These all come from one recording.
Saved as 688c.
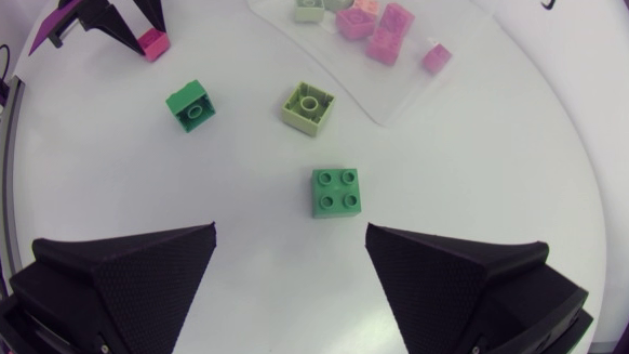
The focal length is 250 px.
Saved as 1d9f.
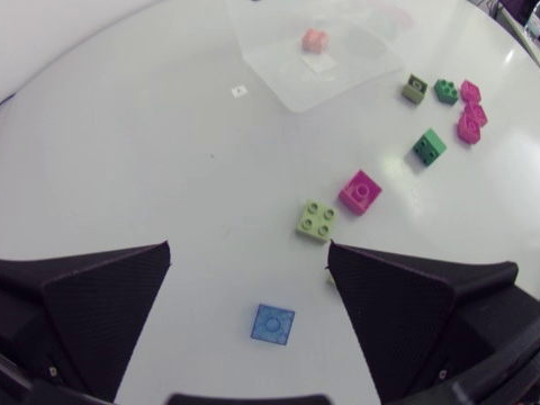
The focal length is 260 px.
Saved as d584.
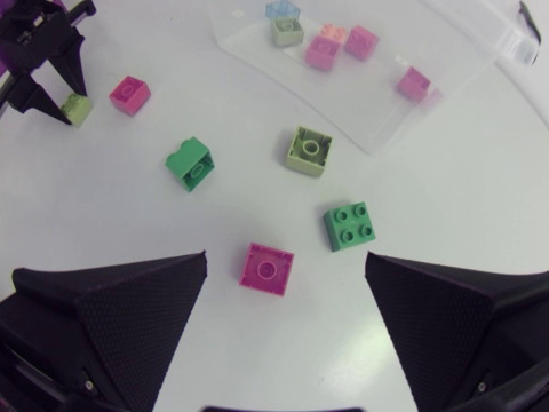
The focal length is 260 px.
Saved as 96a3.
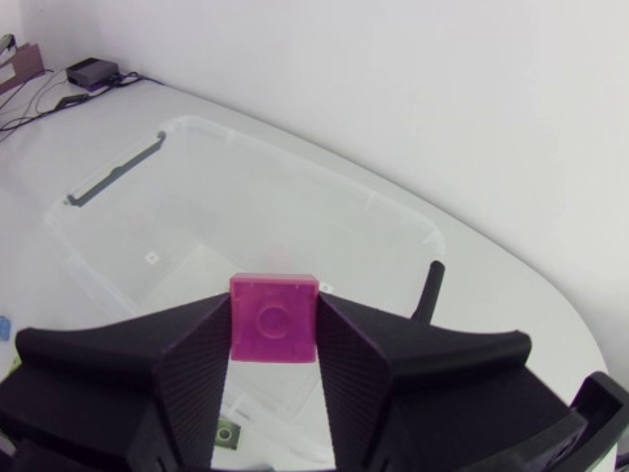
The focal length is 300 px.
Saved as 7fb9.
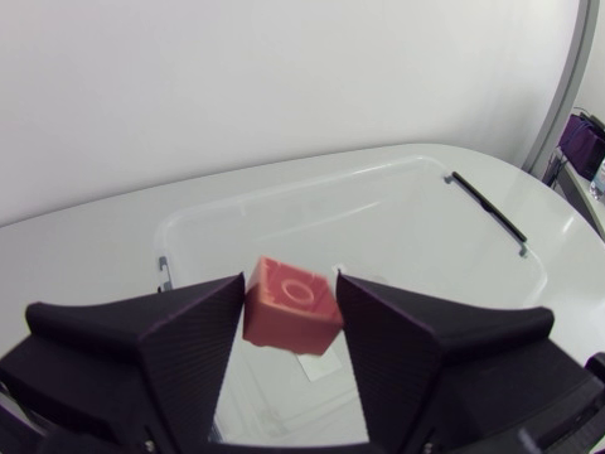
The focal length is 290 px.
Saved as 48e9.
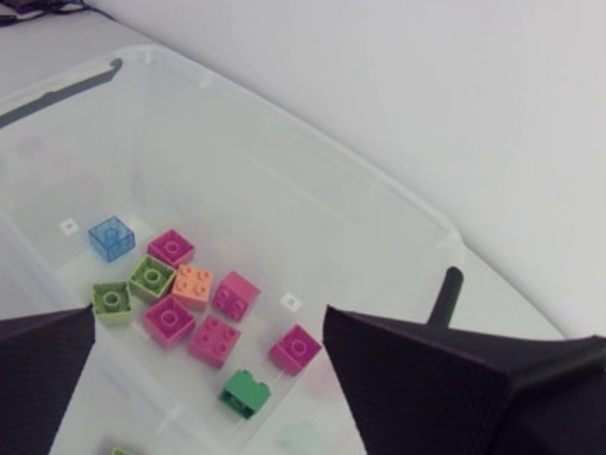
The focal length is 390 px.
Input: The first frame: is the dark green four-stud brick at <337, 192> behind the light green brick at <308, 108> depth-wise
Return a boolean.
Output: false
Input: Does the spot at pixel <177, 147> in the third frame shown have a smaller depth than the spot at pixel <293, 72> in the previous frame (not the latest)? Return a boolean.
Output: true
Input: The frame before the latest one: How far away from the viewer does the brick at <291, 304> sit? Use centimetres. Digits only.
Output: 9.4
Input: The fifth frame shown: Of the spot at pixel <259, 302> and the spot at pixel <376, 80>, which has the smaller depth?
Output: spot at pixel <259, 302>
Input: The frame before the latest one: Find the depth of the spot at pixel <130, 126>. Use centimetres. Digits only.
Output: 38.2
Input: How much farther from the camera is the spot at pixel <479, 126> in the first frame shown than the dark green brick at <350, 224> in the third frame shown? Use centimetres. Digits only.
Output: 3.3
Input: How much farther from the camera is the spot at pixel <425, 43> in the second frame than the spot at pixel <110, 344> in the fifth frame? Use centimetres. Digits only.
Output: 31.1
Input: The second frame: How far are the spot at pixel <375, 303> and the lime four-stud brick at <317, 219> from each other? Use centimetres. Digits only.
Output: 16.0
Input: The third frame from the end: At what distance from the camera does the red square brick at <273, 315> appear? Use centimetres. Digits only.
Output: 9.5
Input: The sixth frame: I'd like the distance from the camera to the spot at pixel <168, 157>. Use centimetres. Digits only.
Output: 30.7
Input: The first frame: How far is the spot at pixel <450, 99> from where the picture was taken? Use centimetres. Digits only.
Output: 22.9
